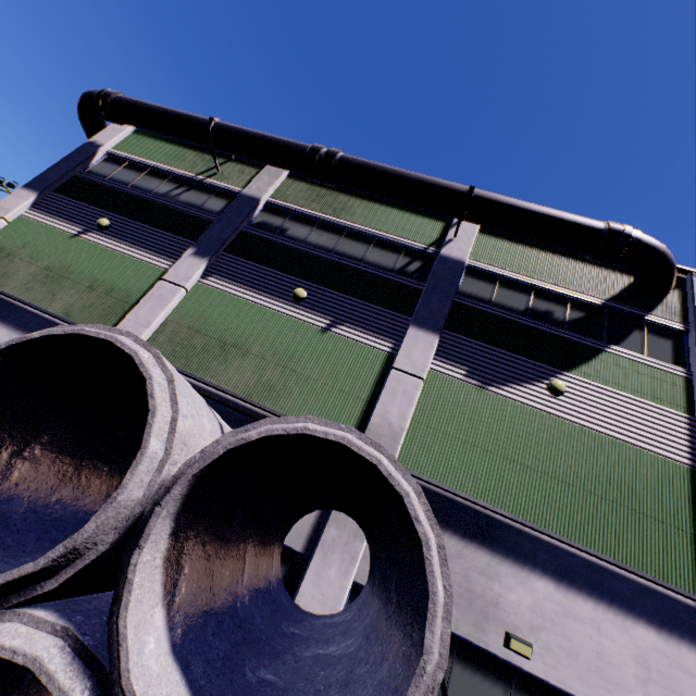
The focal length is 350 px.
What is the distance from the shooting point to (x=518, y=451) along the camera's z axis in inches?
348

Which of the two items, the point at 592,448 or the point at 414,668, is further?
the point at 592,448

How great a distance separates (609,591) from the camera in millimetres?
7402

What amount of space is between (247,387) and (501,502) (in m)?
7.08

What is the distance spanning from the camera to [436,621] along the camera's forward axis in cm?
198

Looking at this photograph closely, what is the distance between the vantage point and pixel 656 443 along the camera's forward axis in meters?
8.99

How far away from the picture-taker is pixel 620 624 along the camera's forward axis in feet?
23.4

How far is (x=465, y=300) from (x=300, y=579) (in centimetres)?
895

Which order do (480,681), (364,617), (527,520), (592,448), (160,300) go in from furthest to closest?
1. (160,300)
2. (592,448)
3. (527,520)
4. (480,681)
5. (364,617)

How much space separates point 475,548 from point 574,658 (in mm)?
2468

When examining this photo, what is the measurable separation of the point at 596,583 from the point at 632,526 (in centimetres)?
163

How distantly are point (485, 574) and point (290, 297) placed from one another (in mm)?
8952

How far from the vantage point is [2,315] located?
426 inches

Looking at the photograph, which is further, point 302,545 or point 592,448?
point 592,448

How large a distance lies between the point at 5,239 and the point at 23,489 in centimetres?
1382

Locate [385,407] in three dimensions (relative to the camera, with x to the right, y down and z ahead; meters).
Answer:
(0.99, 1.57, 9.20)

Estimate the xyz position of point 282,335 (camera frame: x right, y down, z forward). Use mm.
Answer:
(-1993, -379, 10539)

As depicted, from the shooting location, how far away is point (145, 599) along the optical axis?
2.16m

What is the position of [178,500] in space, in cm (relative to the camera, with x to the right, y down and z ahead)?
(-115, 104, 237)

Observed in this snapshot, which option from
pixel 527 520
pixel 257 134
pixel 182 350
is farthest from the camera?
pixel 257 134

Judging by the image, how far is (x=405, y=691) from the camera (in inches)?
73.6

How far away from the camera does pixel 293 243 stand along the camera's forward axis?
1251 centimetres

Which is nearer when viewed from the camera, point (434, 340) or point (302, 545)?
point (302, 545)
